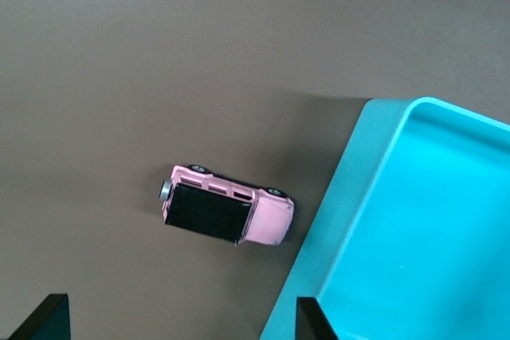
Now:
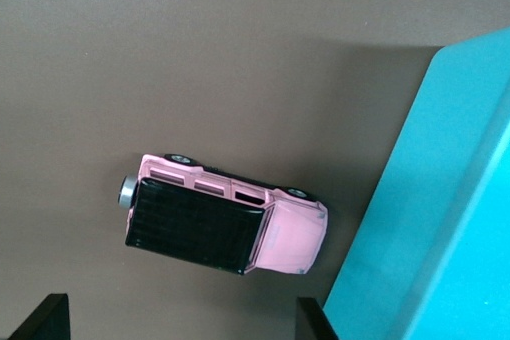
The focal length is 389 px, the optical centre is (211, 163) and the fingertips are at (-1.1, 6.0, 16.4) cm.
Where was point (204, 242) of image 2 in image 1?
[214, 223]
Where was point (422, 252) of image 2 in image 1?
[341, 230]
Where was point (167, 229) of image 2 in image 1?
[191, 215]
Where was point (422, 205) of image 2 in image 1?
[346, 201]
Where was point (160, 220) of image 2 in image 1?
[187, 209]
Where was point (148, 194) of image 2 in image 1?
[180, 193]
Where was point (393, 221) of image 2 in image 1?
[332, 212]
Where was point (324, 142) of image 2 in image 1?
[293, 158]
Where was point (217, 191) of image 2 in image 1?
[222, 191]
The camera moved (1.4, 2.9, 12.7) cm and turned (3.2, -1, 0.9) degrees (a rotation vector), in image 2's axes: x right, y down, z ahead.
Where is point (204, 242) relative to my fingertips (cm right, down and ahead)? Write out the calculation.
Match in image 1: (214, 223)
Lens distortion: small, but there's too little parallax to triangulate reliably
Depth by eye: about 22.2 cm
Right of the camera = (x - centre x) * depth / focal length = (204 - 211) * 22.2 / 389 = -0.4 cm
Down from the camera = (y - centre y) * depth / focal length = (242 - 163) * 22.2 / 389 = 4.5 cm
Offset = (right, down, depth) - fingertips = (-0.4, 4.5, 22.2) - (-1.1, 6.0, 16.4) = (0.7, -1.5, 5.8) cm
Between the fingers? no
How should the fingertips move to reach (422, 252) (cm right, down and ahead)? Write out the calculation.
Match in image 1: (341, 230)
Lens distortion: small
Corrected for the turn = (341, 230) rotated by (-3.2, 1, -0.9) degrees = (351, 251)
Disparity in x = 351 - 422 = -71 px
Pixels from centre = 351 - 211 = 140 px
Depth = (focal length * move right - pixels from centre * move ahead) / disparity = (389 * 1.4 - 140 * 12.7) / (-71) = (544.6 - 1778) / (-71) = -1233.4 / (-71) = 17.4 cm
Right of the camera = (x - centre x) * depth / focal length = (422 - 211) * 17.4 / 389 = 9.4 cm
Down from the camera = (y - centre y) * depth / focal length = (252 - 163) * 17.4 / 389 = 4.0 cm
Offset = (right, down, depth) - fingertips = (9.4, 4.0, 17.4) - (-1.1, 6.0, 16.4) = (10.5, -2.0, 1.0) cm
Between the fingers? no
